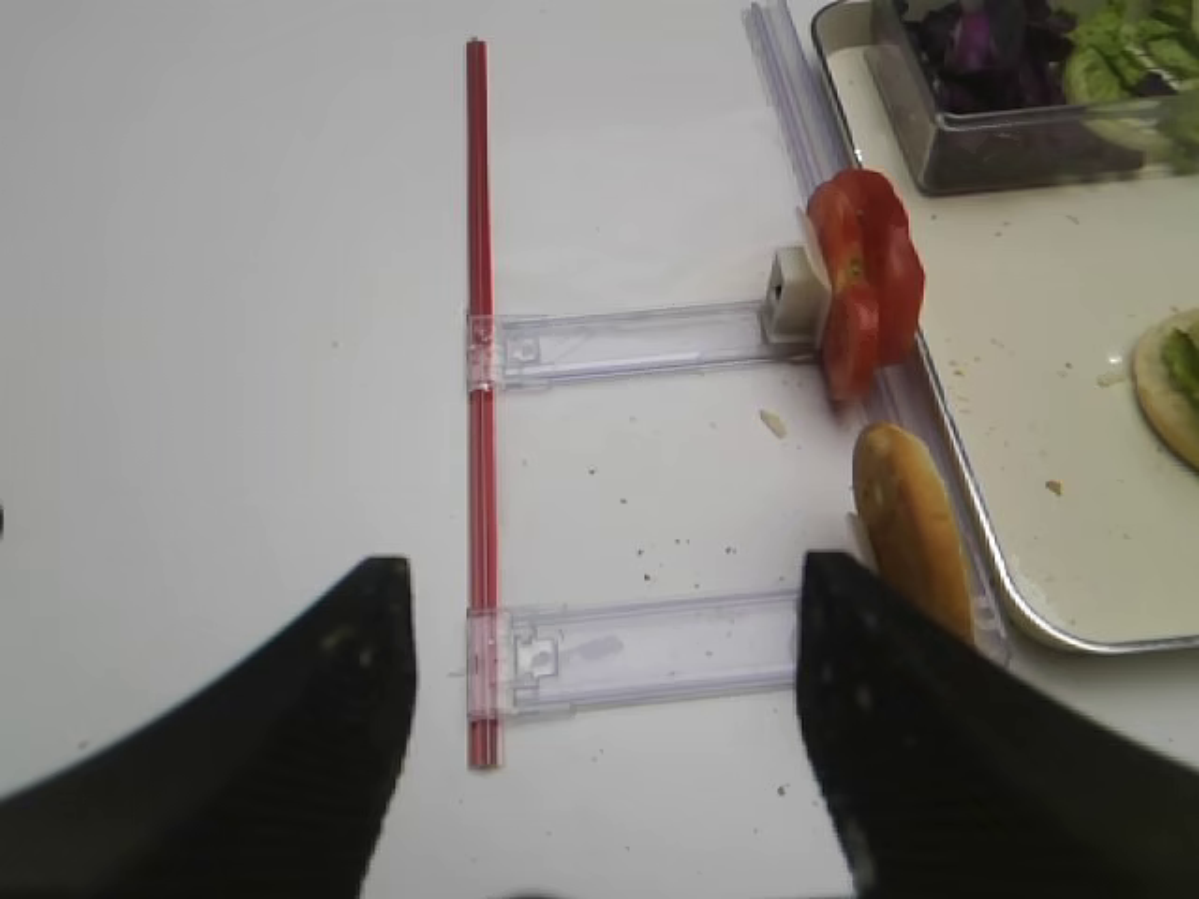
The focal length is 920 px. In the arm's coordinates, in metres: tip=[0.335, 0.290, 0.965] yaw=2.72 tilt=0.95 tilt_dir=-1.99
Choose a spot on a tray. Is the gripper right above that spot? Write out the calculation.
Tray: pixel (1087, 544)
Spot straight below the gripper: (601, 851)
Offset right in the picture: about 0.184 m
Offset up in the picture: about 0.103 m
Picture right, in the arm's axes = (cos(yaw), sin(yaw)) = (cos(2.72), sin(2.72)) = (-0.912, 0.409)
Picture up, in the arm's axes = (-sin(yaw), cos(yaw)) = (-0.409, -0.912)
Move = offset right * picture right + offset up * picture up = 0.184 * (-0.912, 0.409) + 0.103 * (-0.409, -0.912) = (-0.210, -0.019) m
New position = tip + move = (0.335, 0.290) + (-0.210, -0.019) = (0.125, 0.271) m
Length of the move = sqrt((-0.210)^2 + (-0.019)^2) = 0.211 m
Lined up (within 0.02 m)? 0.211 >= 0.02, so no
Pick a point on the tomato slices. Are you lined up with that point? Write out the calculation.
Tomato slices: pixel (860, 281)
Spot straight below the gripper: (601, 851)
Offset right in the picture: about 0.101 m
Offset up in the picture: about 0.190 m
Picture right, in the arm's axes = (cos(yaw), sin(yaw)) = (cos(2.72), sin(2.72)) = (-0.912, 0.409)
Picture up, in the arm's axes = (-sin(yaw), cos(yaw)) = (-0.409, -0.912)
Move = offset right * picture right + offset up * picture up = 0.101 * (-0.912, 0.409) + 0.190 * (-0.409, -0.912) = (-0.170, -0.132) m
New position = tip + move = (0.335, 0.290) + (-0.170, -0.132) = (0.165, 0.158) m
Length of the move = sqrt((-0.170)^2 + (-0.132)^2) = 0.215 m
Lined up (within 0.02 m)? 0.215 >= 0.02, so no
